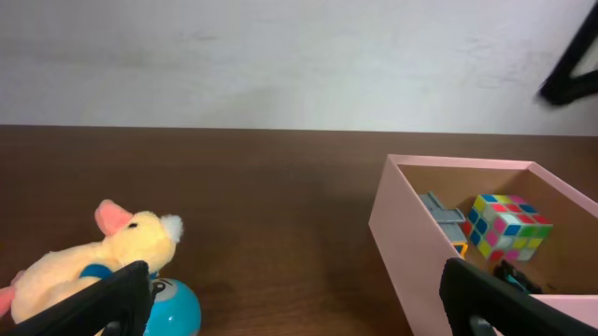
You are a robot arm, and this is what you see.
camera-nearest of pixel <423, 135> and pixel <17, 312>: Pixel <17, 312>.
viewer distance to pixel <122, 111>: 57.4 centimetres.
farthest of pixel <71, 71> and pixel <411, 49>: Pixel <411, 49>.
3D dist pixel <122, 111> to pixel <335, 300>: 52.2 centimetres.
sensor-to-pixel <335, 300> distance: 29.5 centimetres.
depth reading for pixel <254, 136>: 60.0 centimetres.
